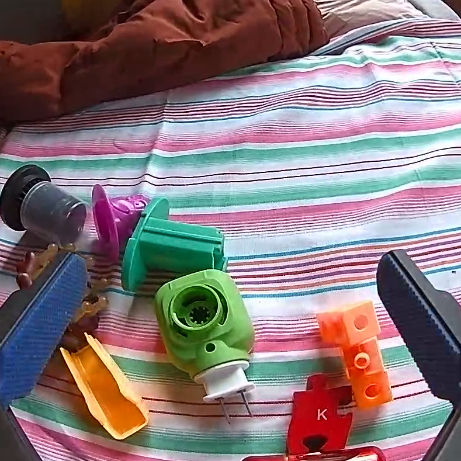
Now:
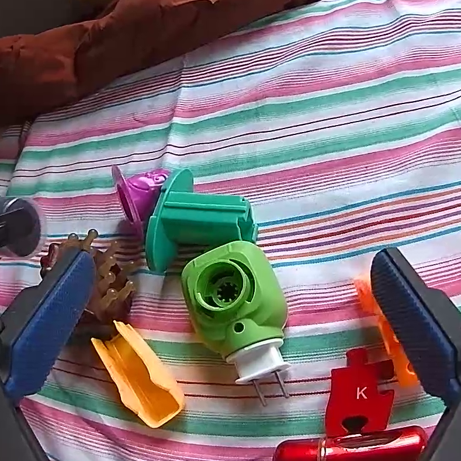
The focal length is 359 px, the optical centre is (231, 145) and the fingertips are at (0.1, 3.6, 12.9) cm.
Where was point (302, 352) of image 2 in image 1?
[265, 376]
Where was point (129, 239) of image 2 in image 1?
[100, 259]
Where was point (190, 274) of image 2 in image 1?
[166, 295]
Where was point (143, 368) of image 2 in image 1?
[110, 380]
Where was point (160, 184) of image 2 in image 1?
[140, 209]
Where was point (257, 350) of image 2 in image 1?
[225, 370]
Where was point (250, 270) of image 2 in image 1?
[224, 296]
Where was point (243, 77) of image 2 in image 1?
[224, 120]
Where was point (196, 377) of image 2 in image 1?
[159, 394]
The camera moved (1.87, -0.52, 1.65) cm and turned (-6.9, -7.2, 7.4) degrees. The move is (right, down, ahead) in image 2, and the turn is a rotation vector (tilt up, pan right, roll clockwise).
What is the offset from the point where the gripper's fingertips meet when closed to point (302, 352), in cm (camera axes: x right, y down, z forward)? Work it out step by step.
Match in image 1: (265, 376)
Lens distortion: too large to triangulate
Depth by eye: about 16.5 cm
Right of the camera: about 3.7 cm
Down from the camera: about 10.9 cm
Offset = (right, down, depth) - fingertips = (3.7, 10.9, 16.5) - (0.1, 3.6, 12.9) = (3.6, 7.3, 3.6) cm
Between the fingers? no
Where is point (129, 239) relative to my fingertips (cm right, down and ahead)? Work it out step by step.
Match in image 1: (100, 259)
Lens distortion: too large to triangulate
Depth by eye: about 24.7 cm
Right of the camera: about -7.4 cm
Down from the camera: about 6.8 cm
Offset = (right, down, depth) - fingertips = (-7.4, 6.8, 24.7) - (0.1, 3.6, 12.9) = (-7.5, 3.2, 11.8) cm
Between the fingers? no
